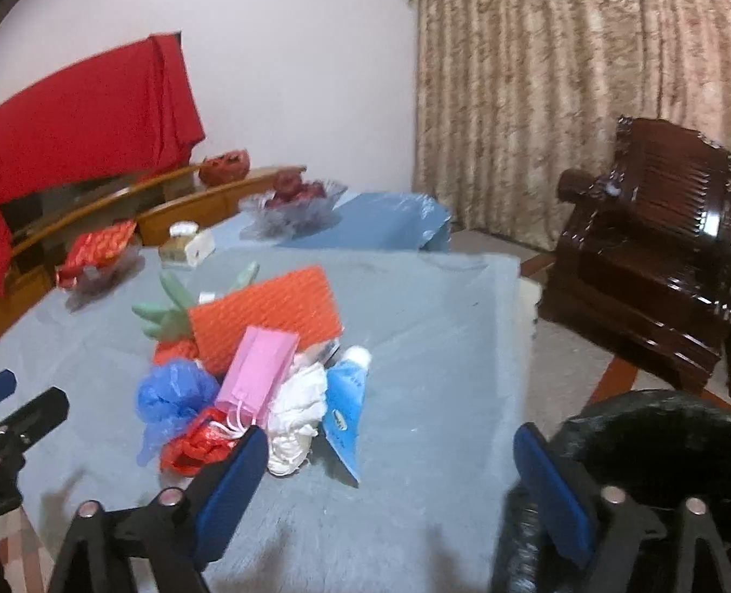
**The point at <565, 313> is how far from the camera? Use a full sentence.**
Along the camera's viewing axis, the point at <565, 313> is 1162 millimeters out.

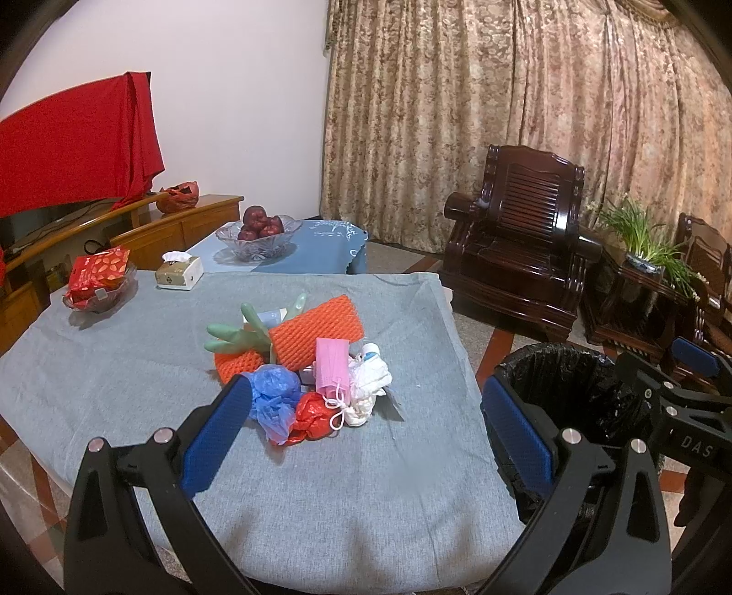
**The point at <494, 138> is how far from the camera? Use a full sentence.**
Along the camera's viewing axis, the point at <494, 138> is 1645 millimeters out.

